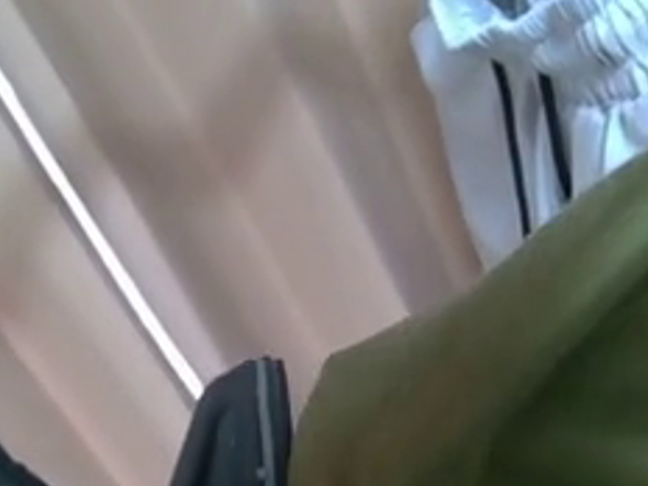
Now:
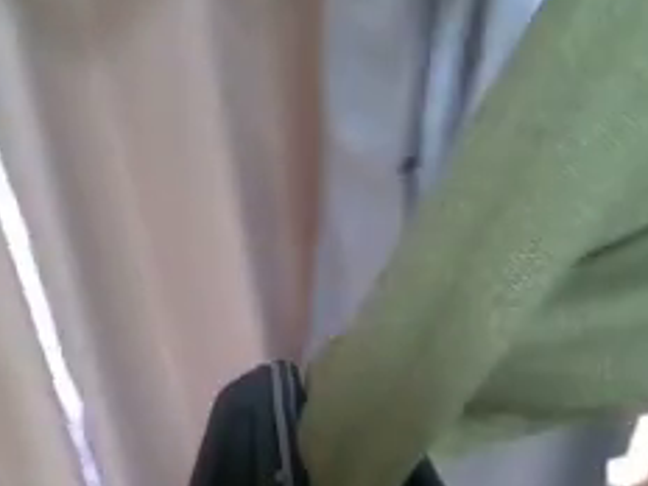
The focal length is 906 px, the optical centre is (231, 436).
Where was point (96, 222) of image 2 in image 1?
[255, 341]
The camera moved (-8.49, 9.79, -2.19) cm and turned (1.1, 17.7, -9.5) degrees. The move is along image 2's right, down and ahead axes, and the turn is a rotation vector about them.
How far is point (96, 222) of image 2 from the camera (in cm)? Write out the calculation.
Same point in image 1: (255, 341)
Lens distortion: small
Without the rotation = (255, 341) rotated by (-1.1, -17.7, 9.5) degrees = (-15, 337)
Parallax in y = 337 - 222 = 115 px
Pixels from centre = 337 - 436 = -99 px
Depth = (focal length · move down - pixels from centre · move ahead) / parallax = (906 · 9.79 - (-99) · (-2.19)) / 115 = (8869.74 - 216.81) / 115 = 8652.93 / 115 = 75.2 cm
